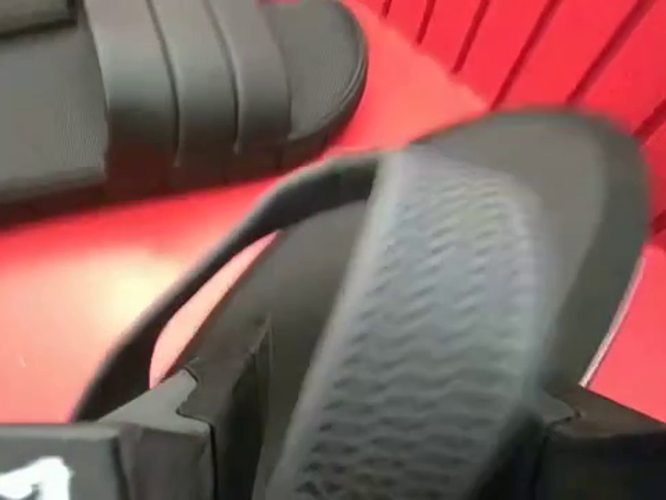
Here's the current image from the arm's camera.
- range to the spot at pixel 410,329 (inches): 2.4
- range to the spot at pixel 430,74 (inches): 10.4
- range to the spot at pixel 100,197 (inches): 6.8
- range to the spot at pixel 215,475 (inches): 2.3
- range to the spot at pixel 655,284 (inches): 8.1
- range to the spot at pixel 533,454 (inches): 2.5
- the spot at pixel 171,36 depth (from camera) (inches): 6.5
